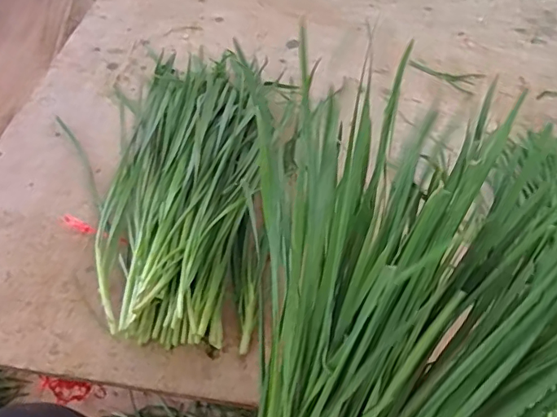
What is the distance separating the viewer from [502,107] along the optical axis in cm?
70.1

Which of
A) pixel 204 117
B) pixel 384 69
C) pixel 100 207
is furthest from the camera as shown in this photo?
pixel 384 69

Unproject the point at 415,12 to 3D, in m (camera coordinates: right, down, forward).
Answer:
(0.219, -0.312, 0.823)

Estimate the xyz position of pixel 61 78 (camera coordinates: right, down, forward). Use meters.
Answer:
(-0.282, -0.169, 0.670)

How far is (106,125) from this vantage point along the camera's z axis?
628mm

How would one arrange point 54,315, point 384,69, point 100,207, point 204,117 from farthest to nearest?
1. point 384,69
2. point 204,117
3. point 100,207
4. point 54,315

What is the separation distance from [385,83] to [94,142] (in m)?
0.396

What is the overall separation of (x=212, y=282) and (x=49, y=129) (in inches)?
12.01

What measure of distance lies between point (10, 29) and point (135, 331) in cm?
116.6

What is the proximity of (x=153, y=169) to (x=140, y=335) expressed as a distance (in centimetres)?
18.5

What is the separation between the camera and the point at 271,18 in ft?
2.644

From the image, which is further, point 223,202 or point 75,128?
point 75,128

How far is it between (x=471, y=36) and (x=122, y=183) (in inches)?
22.62

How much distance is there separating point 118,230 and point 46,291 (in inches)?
3.42

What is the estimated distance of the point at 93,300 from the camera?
1.596 feet

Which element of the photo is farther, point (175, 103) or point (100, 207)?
point (175, 103)

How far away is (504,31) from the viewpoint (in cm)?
80.8

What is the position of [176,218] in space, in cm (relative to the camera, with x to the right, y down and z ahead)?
(-9.8, 1.0, 49.2)

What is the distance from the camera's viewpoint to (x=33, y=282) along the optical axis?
1.620 feet

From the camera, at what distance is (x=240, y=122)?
0.603 m

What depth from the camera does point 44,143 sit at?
607 millimetres

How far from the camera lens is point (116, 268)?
1.611 feet
